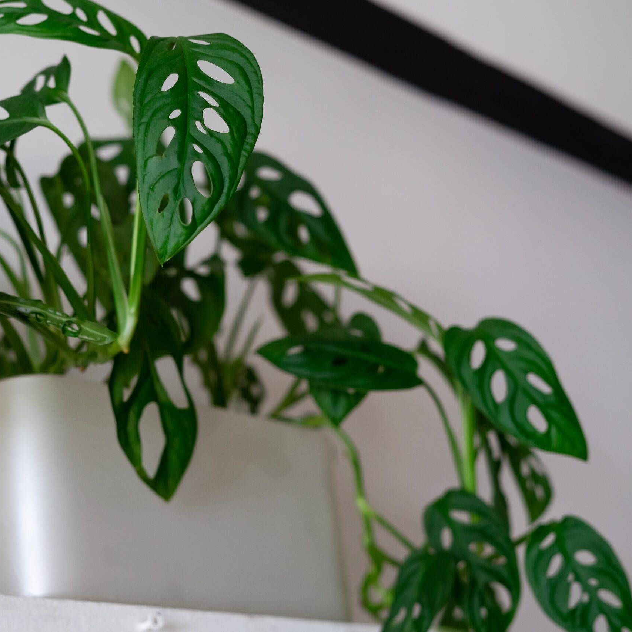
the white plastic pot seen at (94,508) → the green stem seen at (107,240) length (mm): 126
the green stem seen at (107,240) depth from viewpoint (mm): 632
